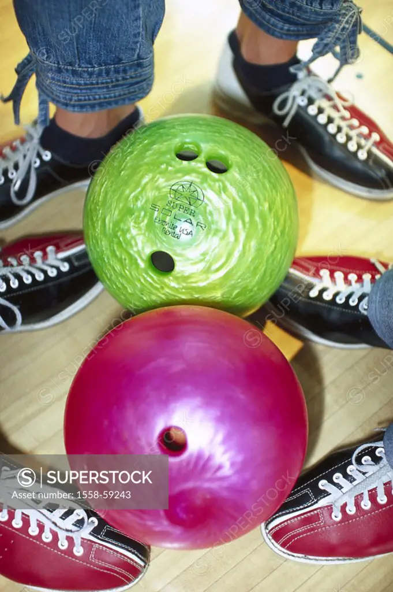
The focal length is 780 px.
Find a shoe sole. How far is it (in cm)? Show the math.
Location: (313, 559)
Edge pixels: (268, 546), (385, 557)
Apparent span = sqrt((385 - 268)**2 + (557 - 546)**2) = 118 px
True span ~ 12.4 cm
Depth = focal length * true span / apparent span = 780 * 12.4 / 118 = 82.0 cm
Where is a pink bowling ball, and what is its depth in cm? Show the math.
Location: (194, 421)
Edge pixels: (118, 327), (268, 515)
Apparent span = sqrt((268 - 118)**2 + (515 - 327)**2) = 241 px
True span ~ 20.9 cm
Depth = focal length * true span / apparent span = 780 * 20.9 / 241 = 67.6 cm
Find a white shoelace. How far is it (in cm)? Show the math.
Location: (326, 113)
Edge pixels: (291, 88), (372, 144)
Apparent span = sqrt((372 - 291)**2 + (144 - 88)**2) = 98 px
True span ~ 11.9 cm
Depth = focal length * true span / apparent span = 780 * 11.9 / 98 = 94.7 cm
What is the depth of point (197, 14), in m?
1.080
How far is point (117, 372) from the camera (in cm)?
68.6
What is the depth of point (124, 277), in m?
0.744
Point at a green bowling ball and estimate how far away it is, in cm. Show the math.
Location: (192, 218)
Edge pixels: (83, 214), (296, 219)
Apparent span = sqrt((296 - 83)**2 + (219 - 214)**2) = 213 px
True span ~ 19.8 cm
Depth = focal length * true span / apparent span = 780 * 19.8 / 213 = 72.5 cm
